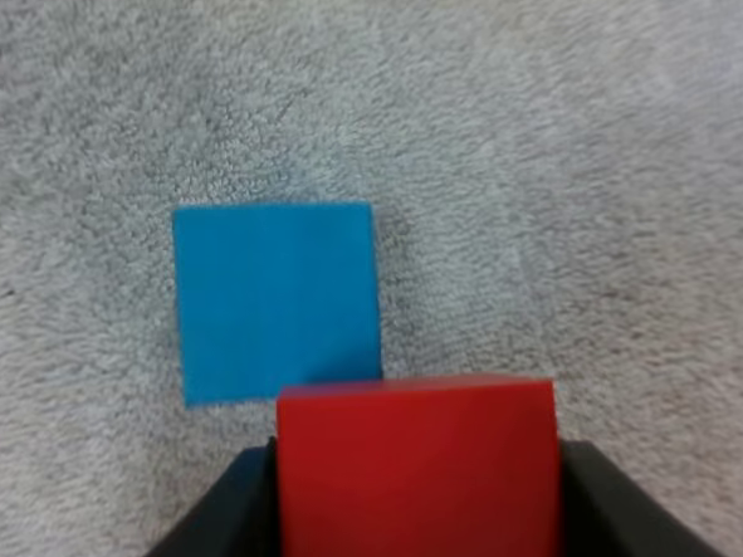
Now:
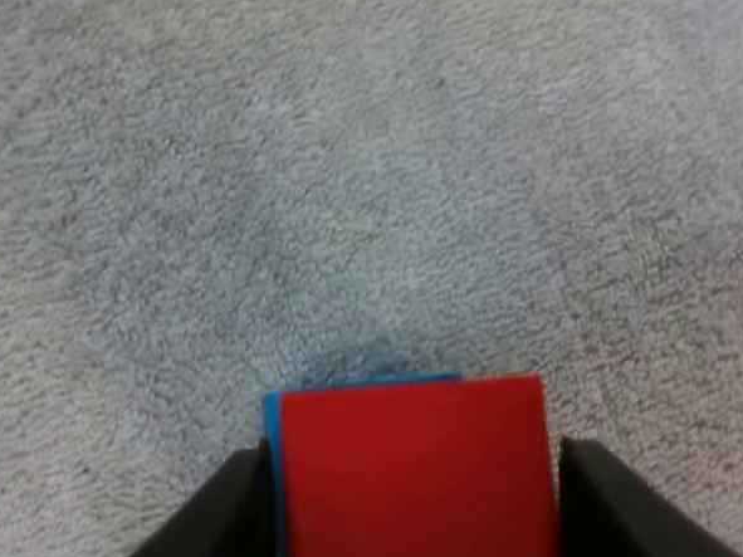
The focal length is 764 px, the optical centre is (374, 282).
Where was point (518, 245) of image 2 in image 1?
[451, 111]
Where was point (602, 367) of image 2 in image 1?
[522, 234]
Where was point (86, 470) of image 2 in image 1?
[11, 292]
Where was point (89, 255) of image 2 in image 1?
[23, 86]
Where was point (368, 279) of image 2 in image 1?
[301, 132]
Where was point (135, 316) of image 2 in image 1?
[65, 148]
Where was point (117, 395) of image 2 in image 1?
[44, 223]
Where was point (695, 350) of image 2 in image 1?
[613, 224]
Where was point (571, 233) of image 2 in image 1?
[503, 103]
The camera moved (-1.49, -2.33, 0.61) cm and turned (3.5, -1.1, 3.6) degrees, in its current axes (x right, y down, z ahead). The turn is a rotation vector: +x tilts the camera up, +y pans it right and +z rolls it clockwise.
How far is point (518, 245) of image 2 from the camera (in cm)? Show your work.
Same point in image 1: (451, 111)
Lens distortion: small
Corrected for the turn = (451, 111) rotated by (-3.5, 1.1, -3.6) degrees = (456, 154)
Shift in y = 154 - 245 = -91 px
Pixels from centre = 154 - 282 = -128 px
Depth = (focal length * move down - pixels from centre * move ahead) / shift = (764 * (-2.33) - (-128) * 0.61) / (-91) = (-1780.12 - (-78.08)) / (-91) = -1702.04 / (-91) = 18.7 cm
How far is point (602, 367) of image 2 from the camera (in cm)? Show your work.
Same point in image 1: (522, 234)
Lens distortion: small
Corrected for the turn = (522, 234) rotated by (-3.5, 1.1, -3.6) degrees = (535, 271)
Shift in y = 271 - 367 = -96 px
Pixels from centre = 271 - 282 = -11 px
Depth = (focal length * move down - pixels from centre * move ahead) / shift = (764 * (-2.33) - (-11) * 0.61) / (-96) = (-1780.12 - (-6.71)) / (-96) = -1773.41 / (-96) = 18.5 cm
